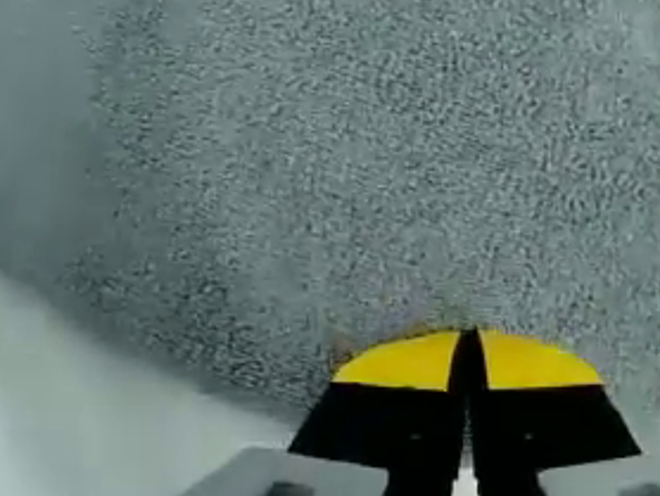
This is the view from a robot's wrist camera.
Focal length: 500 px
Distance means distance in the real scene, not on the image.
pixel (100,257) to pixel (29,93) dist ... 0.05 m.
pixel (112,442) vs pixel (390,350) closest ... Pixel (390,350).
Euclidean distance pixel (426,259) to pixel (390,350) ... 0.03 m.
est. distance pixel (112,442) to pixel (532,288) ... 0.13 m.
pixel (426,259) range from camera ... 0.13 m.
